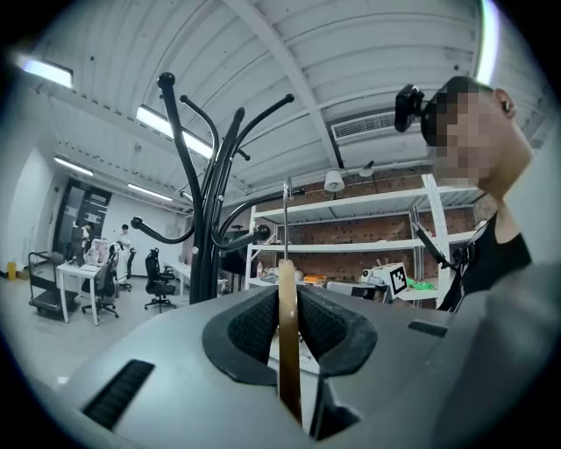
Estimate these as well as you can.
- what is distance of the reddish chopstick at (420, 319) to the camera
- I don't see a reddish chopstick.
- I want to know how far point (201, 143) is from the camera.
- From the lens, point (201, 143) is about 4.2 ft away.
